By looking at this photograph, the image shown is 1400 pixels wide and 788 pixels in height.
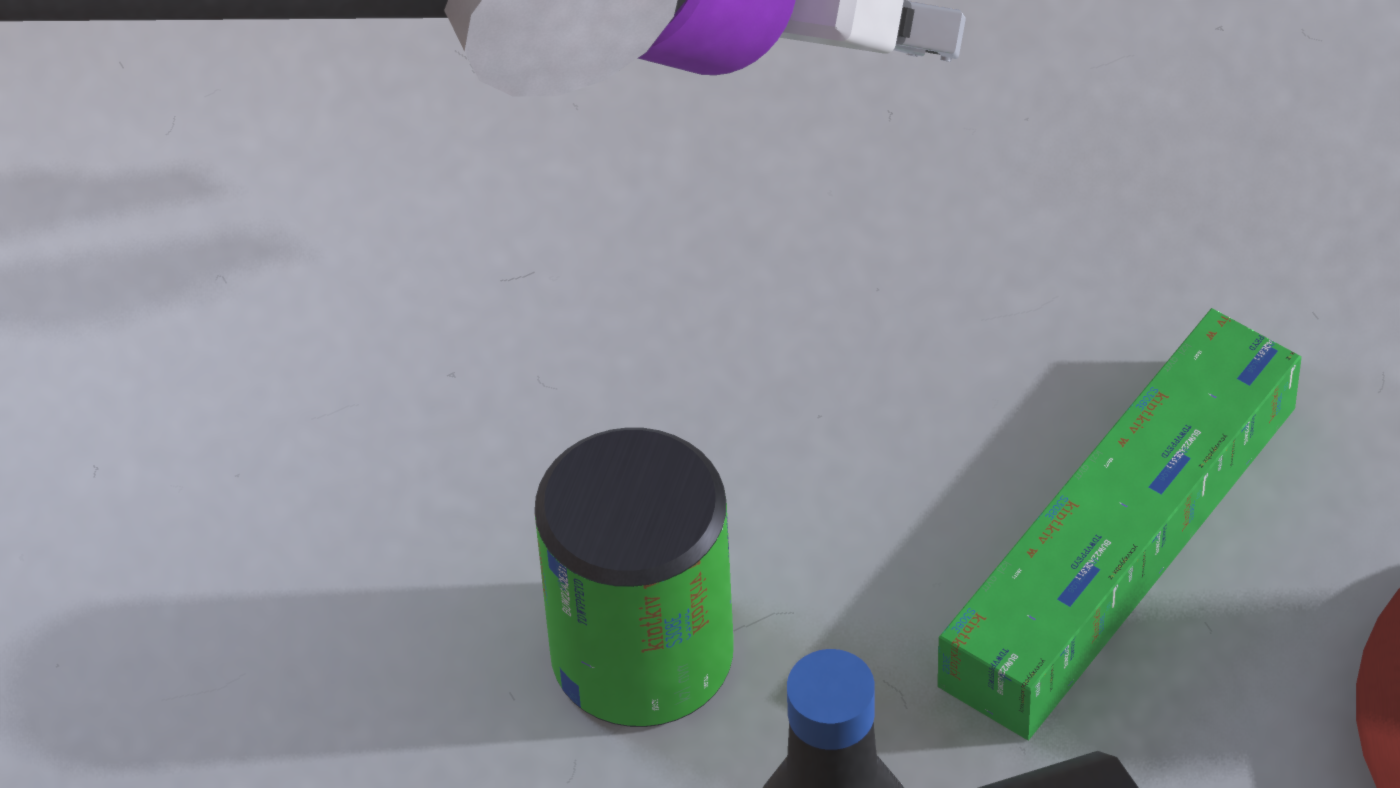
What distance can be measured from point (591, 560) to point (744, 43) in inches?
8.06

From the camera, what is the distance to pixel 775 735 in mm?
1788

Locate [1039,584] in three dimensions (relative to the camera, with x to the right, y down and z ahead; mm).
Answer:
(135, 76, 1780)

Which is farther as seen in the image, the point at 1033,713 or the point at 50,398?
the point at 50,398

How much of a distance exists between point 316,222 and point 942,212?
0.272 metres

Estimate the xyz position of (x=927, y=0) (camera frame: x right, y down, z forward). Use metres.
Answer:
(0.102, -0.177, 2.013)

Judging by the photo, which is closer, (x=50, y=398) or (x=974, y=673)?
(x=974, y=673)

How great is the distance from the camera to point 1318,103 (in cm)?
197.0

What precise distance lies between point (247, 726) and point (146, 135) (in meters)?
0.314

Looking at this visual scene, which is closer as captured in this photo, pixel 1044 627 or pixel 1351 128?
pixel 1044 627

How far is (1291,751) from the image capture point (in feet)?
5.825

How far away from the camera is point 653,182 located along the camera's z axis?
195.6cm

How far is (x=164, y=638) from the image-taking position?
5.986ft

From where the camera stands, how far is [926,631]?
181.4 cm

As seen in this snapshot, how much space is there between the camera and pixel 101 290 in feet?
6.336

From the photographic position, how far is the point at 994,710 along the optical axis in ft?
5.845

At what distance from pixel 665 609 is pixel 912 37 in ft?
0.802
